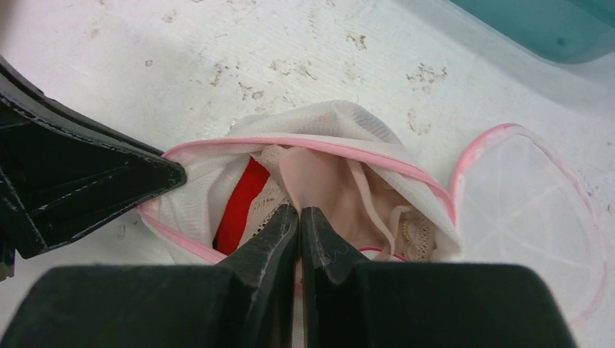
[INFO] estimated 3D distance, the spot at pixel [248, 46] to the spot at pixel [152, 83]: 89 millimeters
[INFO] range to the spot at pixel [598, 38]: 238 millimeters
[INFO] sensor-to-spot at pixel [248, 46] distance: 281 millimeters
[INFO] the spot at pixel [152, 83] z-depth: 269 millimeters
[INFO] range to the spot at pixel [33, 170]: 142 millimeters
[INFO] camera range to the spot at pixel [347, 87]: 276 millimeters
